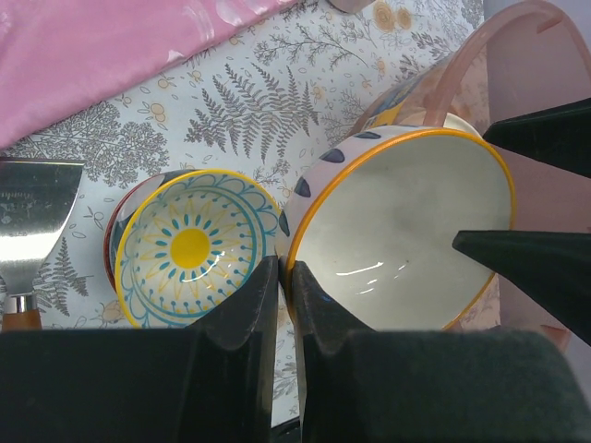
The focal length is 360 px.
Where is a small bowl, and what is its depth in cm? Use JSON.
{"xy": [194, 242], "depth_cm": 27.6}
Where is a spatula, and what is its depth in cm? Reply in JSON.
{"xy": [38, 188], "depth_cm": 26.6}
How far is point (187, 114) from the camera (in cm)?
33.0
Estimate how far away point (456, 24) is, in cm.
55.5
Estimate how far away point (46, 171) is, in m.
0.270
